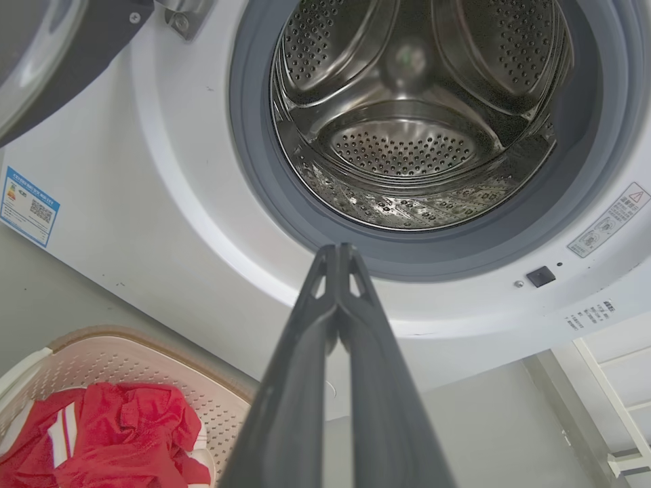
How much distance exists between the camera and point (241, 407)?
0.426m

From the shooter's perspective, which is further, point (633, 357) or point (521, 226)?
point (633, 357)

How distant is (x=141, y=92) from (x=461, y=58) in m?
0.514

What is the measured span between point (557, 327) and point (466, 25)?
48.7 centimetres

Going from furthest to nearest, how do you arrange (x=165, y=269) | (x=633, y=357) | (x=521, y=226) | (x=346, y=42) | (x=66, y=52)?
(x=633, y=357) → (x=346, y=42) → (x=165, y=269) → (x=521, y=226) → (x=66, y=52)

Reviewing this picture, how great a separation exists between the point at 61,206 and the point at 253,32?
0.322m

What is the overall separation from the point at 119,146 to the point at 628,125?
451 mm

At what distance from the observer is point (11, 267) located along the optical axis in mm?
459

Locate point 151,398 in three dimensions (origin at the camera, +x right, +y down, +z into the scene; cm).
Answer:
(-20.2, 18.0, 40.0)

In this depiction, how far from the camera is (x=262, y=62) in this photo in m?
0.278

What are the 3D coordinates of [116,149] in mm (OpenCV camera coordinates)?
(-207, -94, 338)

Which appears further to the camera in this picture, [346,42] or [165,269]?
[346,42]

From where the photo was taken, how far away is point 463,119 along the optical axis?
0.632m

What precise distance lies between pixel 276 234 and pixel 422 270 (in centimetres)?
17.2

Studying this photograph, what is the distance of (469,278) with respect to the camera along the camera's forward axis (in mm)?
375

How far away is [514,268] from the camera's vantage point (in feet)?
1.157

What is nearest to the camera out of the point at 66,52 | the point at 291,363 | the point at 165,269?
the point at 291,363

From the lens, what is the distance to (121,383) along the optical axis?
1.366 ft

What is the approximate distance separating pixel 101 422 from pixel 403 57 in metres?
0.677

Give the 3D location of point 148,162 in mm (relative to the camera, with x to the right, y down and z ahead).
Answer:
(-176, -82, 340)

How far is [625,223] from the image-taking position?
29.3 centimetres

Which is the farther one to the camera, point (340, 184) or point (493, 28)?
point (340, 184)

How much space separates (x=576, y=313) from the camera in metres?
0.347
